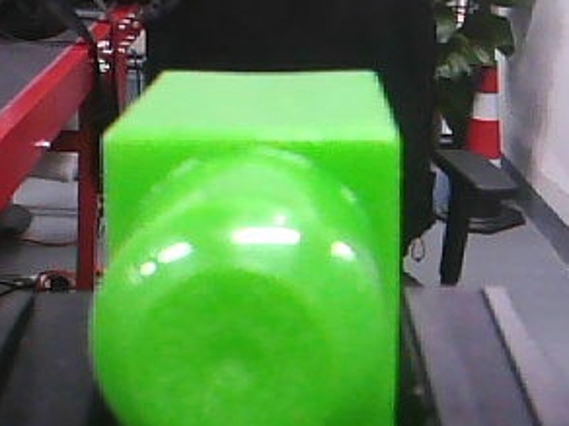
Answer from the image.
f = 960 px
The picture puts the spot at pixel (341, 53) at a depth of 177.7cm.
From the viewpoint of this photo, the spot at pixel (195, 380) is 8.4cm away.
As far as I can tell, the green block @ (248, 316) is 8.2cm from the camera.
From the green block @ (248, 316) to the spot at pixel (113, 244) it is 1.8cm.
